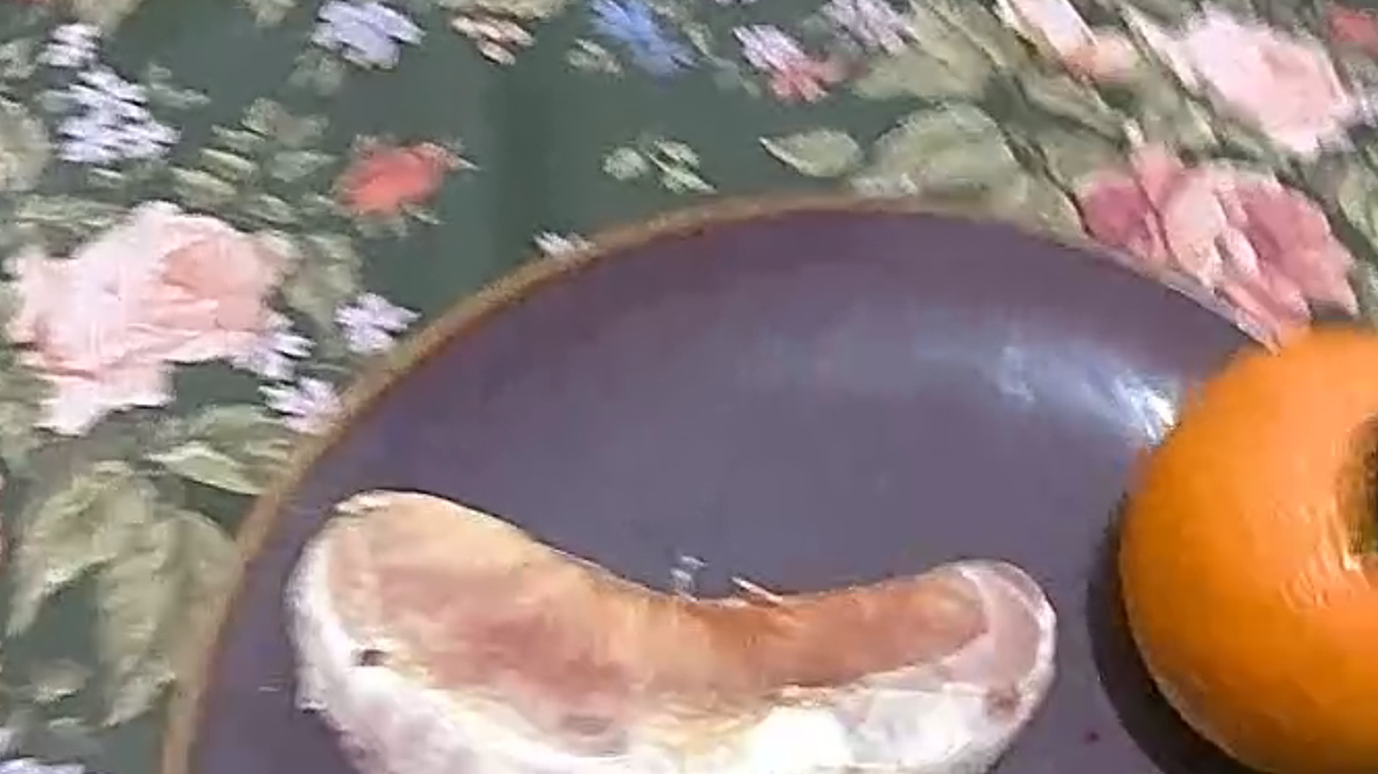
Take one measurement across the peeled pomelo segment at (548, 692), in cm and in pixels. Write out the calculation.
Actual size ~ 9.0 cm
Endpoints: (294, 662), (1007, 748)
Size in pixels = sqrt((1007 - 294)**2 + (748 - 662)**2) = 718 px
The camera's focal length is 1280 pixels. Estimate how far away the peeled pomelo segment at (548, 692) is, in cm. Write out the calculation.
Distance from the camera = focal length * actual size / size in pixels = 1280 * 9.0 / 718 = 16.0 cm
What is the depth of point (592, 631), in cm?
15.9
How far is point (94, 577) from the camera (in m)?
0.184
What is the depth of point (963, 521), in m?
0.185
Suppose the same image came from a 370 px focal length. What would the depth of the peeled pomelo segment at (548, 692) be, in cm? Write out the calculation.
Distance from the camera = focal length * actual size / size in pixels = 370 * 9.0 / 718 = 4.6 cm
